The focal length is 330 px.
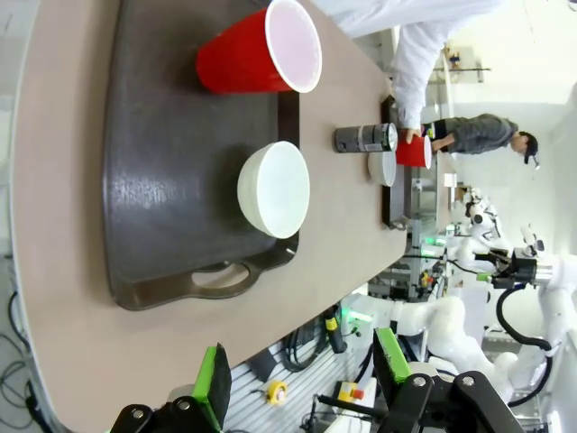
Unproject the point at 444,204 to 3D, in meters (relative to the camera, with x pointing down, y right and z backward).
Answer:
(-0.144, 1.314, -2.530)

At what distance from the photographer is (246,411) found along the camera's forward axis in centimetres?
65.3

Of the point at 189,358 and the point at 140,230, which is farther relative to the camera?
the point at 189,358

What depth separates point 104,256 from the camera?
0.818 feet

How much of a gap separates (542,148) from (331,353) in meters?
4.362

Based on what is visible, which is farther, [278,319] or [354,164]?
[354,164]

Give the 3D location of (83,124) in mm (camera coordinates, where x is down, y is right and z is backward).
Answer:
(-79, -167, -221)

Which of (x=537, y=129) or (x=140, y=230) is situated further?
(x=537, y=129)

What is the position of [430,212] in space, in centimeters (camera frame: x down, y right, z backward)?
(-8.0, 124.8, -268.7)

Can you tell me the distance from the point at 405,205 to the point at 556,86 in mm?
3834

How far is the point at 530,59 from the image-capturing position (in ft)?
10.209

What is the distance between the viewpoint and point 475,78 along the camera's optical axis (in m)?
3.717

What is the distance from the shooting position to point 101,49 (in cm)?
22.2

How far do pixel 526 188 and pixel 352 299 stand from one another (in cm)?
402.8

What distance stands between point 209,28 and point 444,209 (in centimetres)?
261.0

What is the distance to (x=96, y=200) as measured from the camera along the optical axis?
0.787ft

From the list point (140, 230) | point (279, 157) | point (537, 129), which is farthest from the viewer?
point (537, 129)

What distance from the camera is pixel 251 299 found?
16.76 inches

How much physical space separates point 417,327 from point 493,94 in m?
3.697

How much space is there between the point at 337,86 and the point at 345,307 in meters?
0.723

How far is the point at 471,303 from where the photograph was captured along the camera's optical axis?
7.650 feet

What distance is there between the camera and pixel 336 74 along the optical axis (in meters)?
0.612

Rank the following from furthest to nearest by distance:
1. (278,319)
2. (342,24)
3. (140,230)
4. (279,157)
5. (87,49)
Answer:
(342,24)
(278,319)
(279,157)
(140,230)
(87,49)
